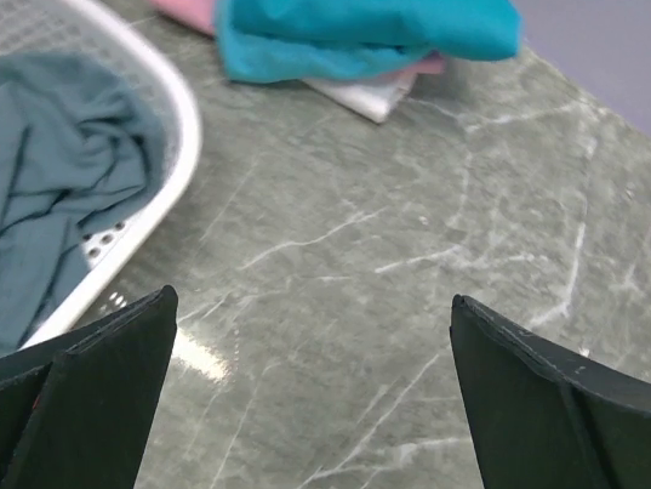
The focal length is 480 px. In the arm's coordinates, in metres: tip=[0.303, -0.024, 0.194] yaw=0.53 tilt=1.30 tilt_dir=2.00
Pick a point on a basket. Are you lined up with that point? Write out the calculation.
Basket: at (9, 4)
Where the gripper would land if lowered straight down: (228, 377)
Offset right in the picture ≈ -0.166 m
Offset up in the picture ≈ 0.213 m
Picture right, in the arm's axes = (cos(yaw), sin(yaw)) = (cos(0.53), sin(0.53)) = (0.863, 0.506)
Picture up, in the arm's axes = (-sin(yaw), cos(yaw)) = (-0.506, 0.863)
Move = offset right × picture right + offset up × picture up = -0.166 × (0.863, 0.506) + 0.213 × (-0.506, 0.863) = (-0.251, 0.100) m
New position = tip + move = (0.303, -0.024) + (-0.251, 0.100) = (0.052, 0.076) m
Length of the move = √((-0.251)² + 0.100²) = 0.270 m
Lined up (within 0.02 m)? 0.270 ≥ 0.02, so no
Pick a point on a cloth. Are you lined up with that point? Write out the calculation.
Cloth: at (346, 16)
Where the gripper would land if lowered straight down: (228, 377)
Offset right in the picture ≈ 0.046 m
Offset up in the picture ≈ 0.240 m
Picture right, in the arm's axes = (cos(yaw), sin(yaw)) = (cos(0.53), sin(0.53)) = (0.863, 0.506)
Picture up, in the arm's axes = (-sin(yaw), cos(yaw)) = (-0.506, 0.863)
Move = offset right × picture right + offset up × picture up = 0.046 × (0.863, 0.506) + 0.240 × (-0.506, 0.863) = (-0.082, 0.230) m
New position = tip + move = (0.303, -0.024) + (-0.082, 0.230) = (0.221, 0.206) m
Length of the move = √((-0.082)² + 0.230²) = 0.244 m
Lined up (within 0.02 m)? 0.244 ≥ 0.02, so no
